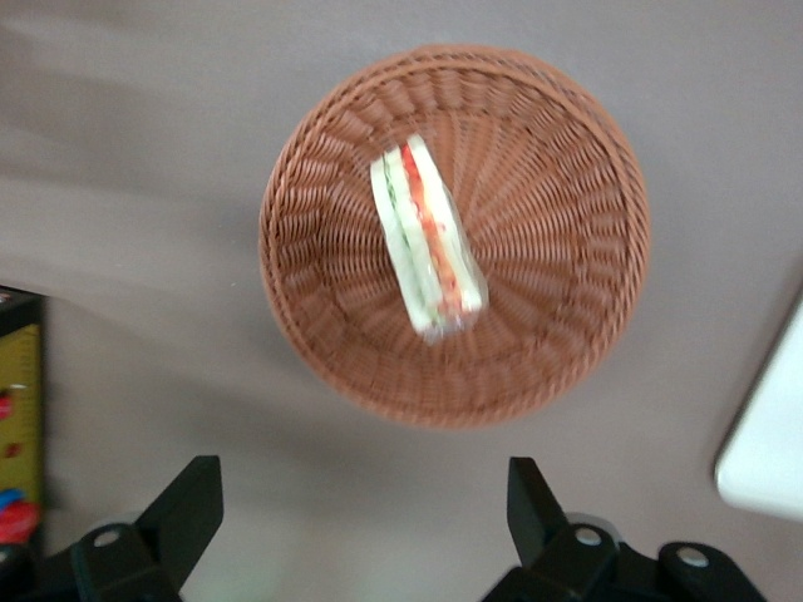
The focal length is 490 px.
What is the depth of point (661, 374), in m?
0.45
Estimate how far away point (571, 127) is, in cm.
34.7
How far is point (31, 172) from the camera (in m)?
0.41
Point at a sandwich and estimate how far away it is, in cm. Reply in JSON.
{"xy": [427, 238], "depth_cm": 32.4}
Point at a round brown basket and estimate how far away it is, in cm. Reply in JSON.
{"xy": [571, 163], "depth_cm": 37.6}
